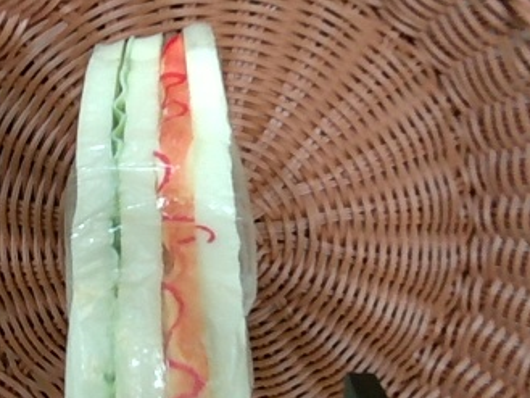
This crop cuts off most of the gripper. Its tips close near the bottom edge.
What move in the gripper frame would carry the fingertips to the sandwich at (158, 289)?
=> left 0.002 m / up 0.022 m / forward 0.009 m
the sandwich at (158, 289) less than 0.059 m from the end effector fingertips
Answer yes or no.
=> yes
